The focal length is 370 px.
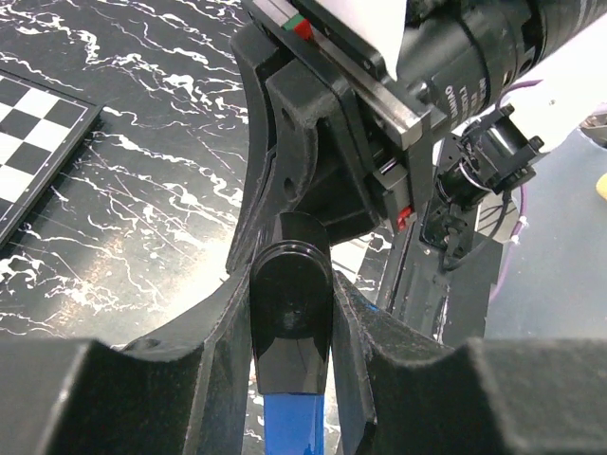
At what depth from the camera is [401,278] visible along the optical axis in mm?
464

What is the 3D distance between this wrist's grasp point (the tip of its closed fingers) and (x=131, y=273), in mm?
310

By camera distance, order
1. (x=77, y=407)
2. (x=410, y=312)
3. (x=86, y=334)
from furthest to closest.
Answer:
(x=410, y=312)
(x=86, y=334)
(x=77, y=407)

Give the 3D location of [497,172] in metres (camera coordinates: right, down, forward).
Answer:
(0.224, -0.065, 0.410)

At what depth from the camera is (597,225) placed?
1.825 feet

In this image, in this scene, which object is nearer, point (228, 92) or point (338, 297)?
point (338, 297)

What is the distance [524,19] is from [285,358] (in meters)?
0.143

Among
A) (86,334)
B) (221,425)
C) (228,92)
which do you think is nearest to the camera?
(221,425)

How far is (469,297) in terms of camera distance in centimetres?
46.7

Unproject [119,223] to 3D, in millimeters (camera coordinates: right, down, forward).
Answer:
(-202, -8, 421)

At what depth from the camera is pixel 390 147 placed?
0.132m

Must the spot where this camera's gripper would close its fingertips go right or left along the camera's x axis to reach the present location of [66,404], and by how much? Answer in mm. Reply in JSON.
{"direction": "left", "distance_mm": 18}

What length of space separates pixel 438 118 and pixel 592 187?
64.4 centimetres

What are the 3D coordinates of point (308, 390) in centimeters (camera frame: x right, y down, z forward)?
(0.5, 6.0, 13.9)

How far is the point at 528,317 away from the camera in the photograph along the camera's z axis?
0.472 meters

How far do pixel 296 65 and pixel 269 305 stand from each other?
0.075m

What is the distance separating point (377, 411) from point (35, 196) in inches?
17.67

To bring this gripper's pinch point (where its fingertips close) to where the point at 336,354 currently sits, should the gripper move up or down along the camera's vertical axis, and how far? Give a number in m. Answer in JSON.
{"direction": "down", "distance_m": 0.021}

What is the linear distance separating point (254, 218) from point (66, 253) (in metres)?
0.324

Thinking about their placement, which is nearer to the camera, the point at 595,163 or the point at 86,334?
the point at 86,334

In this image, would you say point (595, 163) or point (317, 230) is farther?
point (595, 163)

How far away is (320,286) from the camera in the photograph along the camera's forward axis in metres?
0.118

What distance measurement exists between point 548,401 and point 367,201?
13.0 cm

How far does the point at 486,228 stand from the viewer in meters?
0.513

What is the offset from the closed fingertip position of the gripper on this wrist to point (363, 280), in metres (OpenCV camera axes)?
(0.083, 0.042, 0.300)

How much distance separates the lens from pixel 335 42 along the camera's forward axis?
0.109 m

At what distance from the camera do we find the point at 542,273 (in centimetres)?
50.3
